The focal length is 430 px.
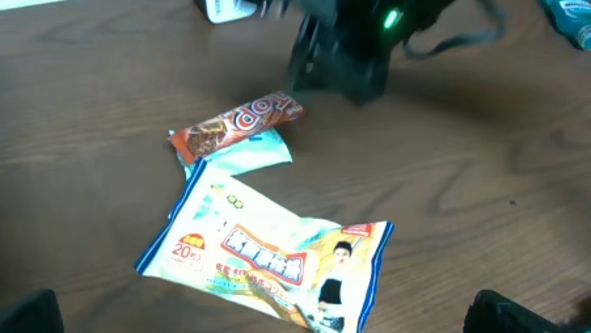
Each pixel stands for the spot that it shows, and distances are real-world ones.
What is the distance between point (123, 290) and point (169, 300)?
46mm

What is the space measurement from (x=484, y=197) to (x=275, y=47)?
36.1cm

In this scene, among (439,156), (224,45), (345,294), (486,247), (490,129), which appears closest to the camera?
(345,294)

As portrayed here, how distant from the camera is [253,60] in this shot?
63.1 cm

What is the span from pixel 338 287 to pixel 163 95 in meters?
0.347

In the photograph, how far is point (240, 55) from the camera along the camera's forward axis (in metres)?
0.634

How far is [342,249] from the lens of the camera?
40.5 centimetres

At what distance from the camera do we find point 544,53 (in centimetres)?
73.5

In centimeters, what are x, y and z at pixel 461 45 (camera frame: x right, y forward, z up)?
(27.0, 71.6, 19.8)

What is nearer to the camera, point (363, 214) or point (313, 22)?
point (313, 22)

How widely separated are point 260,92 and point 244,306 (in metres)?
0.300

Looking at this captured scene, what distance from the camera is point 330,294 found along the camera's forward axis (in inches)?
15.31

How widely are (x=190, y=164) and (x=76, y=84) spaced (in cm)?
22.1

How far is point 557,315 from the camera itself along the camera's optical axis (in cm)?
44.5

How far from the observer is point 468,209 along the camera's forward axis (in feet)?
1.684

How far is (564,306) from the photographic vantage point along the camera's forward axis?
0.452m

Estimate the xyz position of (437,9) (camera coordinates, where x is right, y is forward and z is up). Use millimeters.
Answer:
(90, 278, 100)

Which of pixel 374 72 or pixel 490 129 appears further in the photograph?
pixel 490 129

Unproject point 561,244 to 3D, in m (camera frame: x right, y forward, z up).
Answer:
(0.296, 0.499, -0.087)

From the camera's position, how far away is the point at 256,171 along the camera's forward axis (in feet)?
1.658

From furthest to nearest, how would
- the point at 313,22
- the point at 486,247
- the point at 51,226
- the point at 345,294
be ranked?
the point at 486,247 → the point at 51,226 → the point at 345,294 → the point at 313,22

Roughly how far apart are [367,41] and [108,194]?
1.064ft

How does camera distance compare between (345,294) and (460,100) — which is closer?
(345,294)
